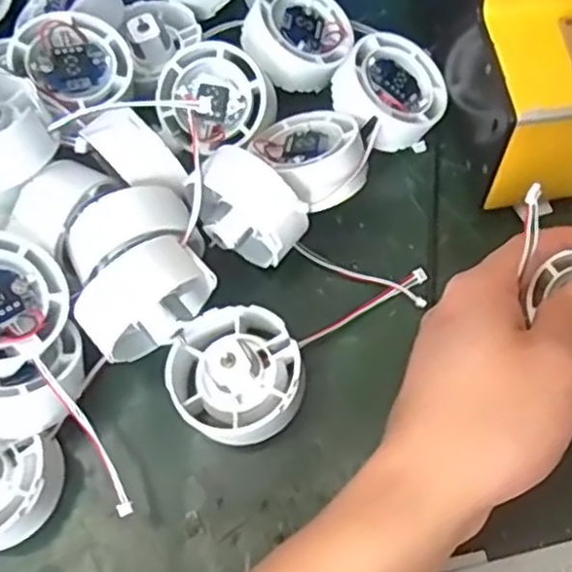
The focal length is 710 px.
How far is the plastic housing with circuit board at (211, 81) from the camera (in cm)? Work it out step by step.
Edge pixels: (154, 97), (276, 97)
Real span ≈ 6.0 cm
Span in pixels = 276 - 154 = 122 px
Depth = focal length · real span / span in pixels = 710 · 6.0 / 122 = 34.9 cm
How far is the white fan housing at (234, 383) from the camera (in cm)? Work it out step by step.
Edge pixels: (234, 305), (234, 446)
Real span ≈ 5.9 cm
Span in pixels = 446 - 305 = 141 px
Depth = focal length · real span / span in pixels = 710 · 5.9 / 141 = 29.7 cm
